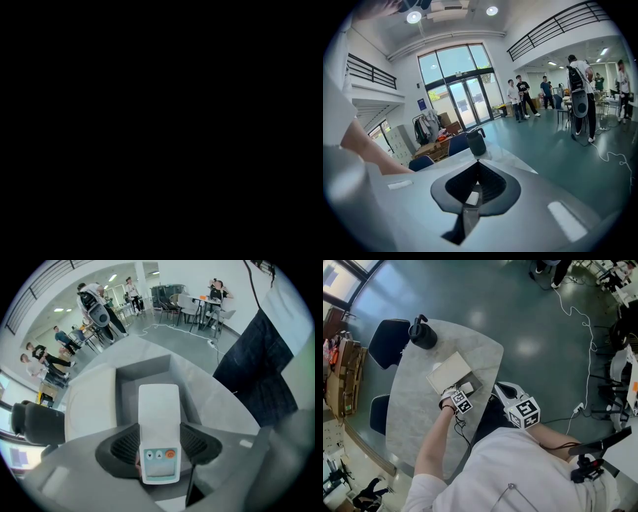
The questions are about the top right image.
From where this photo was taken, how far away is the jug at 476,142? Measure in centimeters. That's 53.4cm.
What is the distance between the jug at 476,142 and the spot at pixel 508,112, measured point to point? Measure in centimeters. It's about 312.1cm.
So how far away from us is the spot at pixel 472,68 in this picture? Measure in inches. Somewhere near 118.6in.
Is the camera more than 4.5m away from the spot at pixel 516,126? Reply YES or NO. NO.
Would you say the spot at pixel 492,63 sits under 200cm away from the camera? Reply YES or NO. NO.
